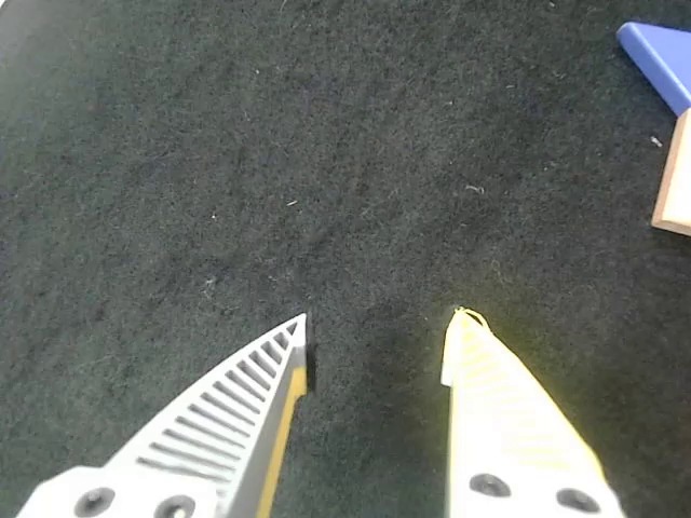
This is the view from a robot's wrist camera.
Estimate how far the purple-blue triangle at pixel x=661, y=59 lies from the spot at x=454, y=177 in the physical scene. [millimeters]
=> I'd say 67 mm.
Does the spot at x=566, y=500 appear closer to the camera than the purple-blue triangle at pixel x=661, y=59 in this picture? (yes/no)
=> yes
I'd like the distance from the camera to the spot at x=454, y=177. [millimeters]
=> 155 mm or so.
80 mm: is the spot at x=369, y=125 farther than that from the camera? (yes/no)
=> yes
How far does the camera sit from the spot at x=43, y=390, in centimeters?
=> Estimated at 16.4 cm.
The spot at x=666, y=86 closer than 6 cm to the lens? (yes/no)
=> no
